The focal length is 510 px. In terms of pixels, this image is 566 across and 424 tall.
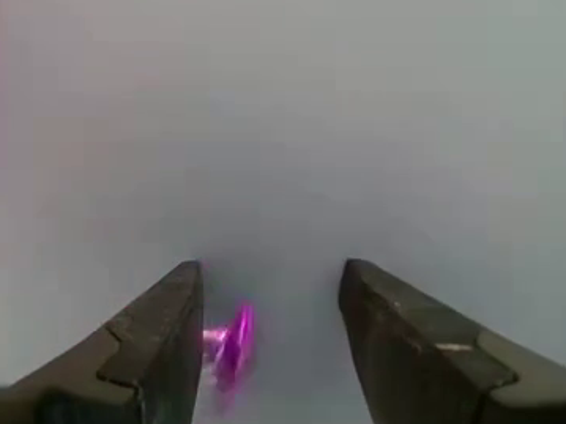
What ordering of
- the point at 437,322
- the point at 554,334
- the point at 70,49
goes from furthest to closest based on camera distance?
the point at 554,334
the point at 70,49
the point at 437,322

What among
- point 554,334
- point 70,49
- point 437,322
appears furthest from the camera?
point 554,334

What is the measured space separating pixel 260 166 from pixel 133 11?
41mm

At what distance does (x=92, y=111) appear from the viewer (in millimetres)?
101

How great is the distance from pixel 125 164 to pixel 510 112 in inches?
3.23

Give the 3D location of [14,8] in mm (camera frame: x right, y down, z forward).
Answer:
(-54, -41, 96)

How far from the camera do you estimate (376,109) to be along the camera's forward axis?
10.9 centimetres

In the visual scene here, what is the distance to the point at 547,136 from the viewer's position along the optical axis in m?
0.115

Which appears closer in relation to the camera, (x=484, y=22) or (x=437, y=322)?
(x=437, y=322)

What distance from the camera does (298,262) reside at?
112 mm

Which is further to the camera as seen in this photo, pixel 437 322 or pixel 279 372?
pixel 279 372

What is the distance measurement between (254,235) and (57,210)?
42 millimetres

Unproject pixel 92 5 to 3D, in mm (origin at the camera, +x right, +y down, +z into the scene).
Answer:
(-38, -42, 98)

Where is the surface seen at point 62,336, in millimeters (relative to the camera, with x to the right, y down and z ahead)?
(-48, 27, 107)

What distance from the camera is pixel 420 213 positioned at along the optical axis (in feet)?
0.373

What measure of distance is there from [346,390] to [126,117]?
0.076 m

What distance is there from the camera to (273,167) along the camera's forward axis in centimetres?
10.8

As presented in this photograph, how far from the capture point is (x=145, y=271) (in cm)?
10.8

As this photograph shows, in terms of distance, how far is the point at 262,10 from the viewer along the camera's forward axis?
0.338ft

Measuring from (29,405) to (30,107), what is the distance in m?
0.082

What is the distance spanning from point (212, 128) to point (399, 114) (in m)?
0.040

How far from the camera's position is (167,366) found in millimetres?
62

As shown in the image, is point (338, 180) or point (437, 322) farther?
point (338, 180)
